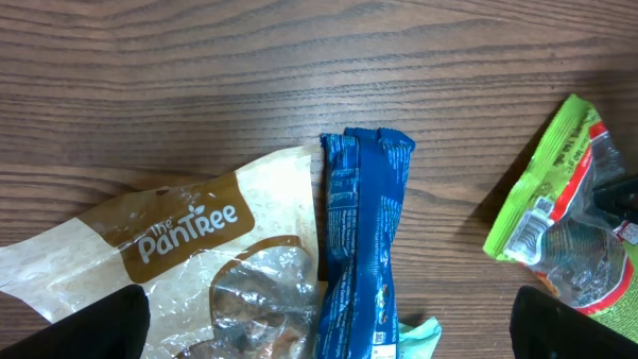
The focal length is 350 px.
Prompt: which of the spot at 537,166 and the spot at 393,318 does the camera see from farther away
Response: The spot at 537,166.

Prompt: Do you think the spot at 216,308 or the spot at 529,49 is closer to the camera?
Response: The spot at 216,308.

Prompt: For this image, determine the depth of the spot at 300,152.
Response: ~20.2 centimetres.

